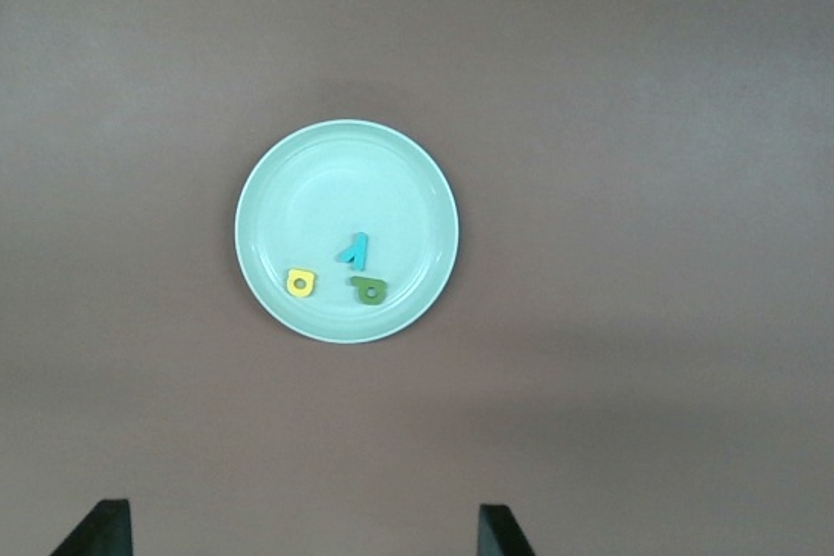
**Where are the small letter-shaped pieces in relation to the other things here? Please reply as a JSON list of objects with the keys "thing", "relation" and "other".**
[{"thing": "yellow letter piece", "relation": "on", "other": "plate"}, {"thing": "green letter piece", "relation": "on", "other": "plate"}, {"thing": "blue letter piece", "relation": "on", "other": "plate"}, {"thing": "blue letter piece", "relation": "next to", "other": "green letter piece"}]

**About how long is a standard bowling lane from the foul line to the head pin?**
It is 60 feet, or about 18.3 metres, from the foul line to the head pin.

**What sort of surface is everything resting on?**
A plain brownish-grey surface

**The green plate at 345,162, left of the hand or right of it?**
right

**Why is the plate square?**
The plate is actually round, not square.

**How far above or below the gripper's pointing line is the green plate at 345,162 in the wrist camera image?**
up 14.1 cm

